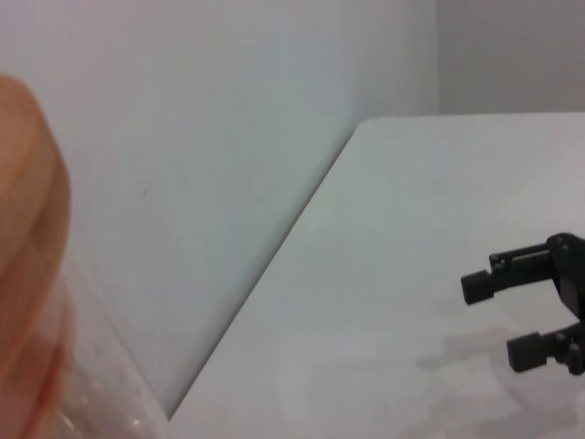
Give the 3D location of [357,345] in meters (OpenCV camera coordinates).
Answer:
(0.055, 0.094, 0.424)

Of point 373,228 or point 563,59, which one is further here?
point 563,59

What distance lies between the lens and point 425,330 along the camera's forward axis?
1.394 ft

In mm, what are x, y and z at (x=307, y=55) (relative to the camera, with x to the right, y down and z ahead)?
(22, -171, 573)

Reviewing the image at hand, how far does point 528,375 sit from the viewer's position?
14.87 inches

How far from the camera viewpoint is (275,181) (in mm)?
545

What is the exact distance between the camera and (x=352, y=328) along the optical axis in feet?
1.439

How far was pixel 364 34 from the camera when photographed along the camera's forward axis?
70.5cm

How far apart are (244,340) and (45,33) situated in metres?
0.265

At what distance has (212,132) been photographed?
441 mm

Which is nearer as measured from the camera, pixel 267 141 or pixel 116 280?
pixel 116 280

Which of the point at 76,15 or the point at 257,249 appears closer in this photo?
the point at 76,15

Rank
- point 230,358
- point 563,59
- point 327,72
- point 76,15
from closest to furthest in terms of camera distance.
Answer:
point 76,15, point 230,358, point 327,72, point 563,59

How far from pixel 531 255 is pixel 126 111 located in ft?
0.984

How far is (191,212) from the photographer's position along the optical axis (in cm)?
42.8

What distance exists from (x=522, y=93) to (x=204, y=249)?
78.2 centimetres

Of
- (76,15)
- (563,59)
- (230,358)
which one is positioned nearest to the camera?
(76,15)

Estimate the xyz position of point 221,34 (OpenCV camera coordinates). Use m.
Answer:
(-0.050, -0.146, 0.436)

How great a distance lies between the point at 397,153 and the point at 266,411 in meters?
0.367

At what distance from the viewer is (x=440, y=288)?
18.02 inches

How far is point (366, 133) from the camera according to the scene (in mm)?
708

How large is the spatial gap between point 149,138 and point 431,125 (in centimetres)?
42.5

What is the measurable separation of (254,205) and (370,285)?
0.129 metres
